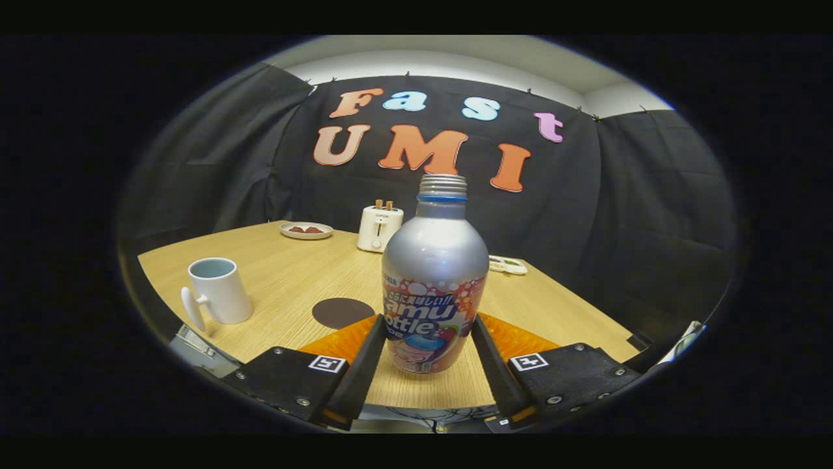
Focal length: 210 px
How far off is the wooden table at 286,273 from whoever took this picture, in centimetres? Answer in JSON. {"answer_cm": 35.8}
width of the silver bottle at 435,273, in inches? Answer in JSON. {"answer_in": 2.4}
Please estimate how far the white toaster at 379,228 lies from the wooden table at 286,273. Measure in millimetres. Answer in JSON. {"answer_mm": 329}
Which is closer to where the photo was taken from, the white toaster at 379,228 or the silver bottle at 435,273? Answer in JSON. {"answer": "silver bottle"}
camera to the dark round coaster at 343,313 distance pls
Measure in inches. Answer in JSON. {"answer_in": 10.9}
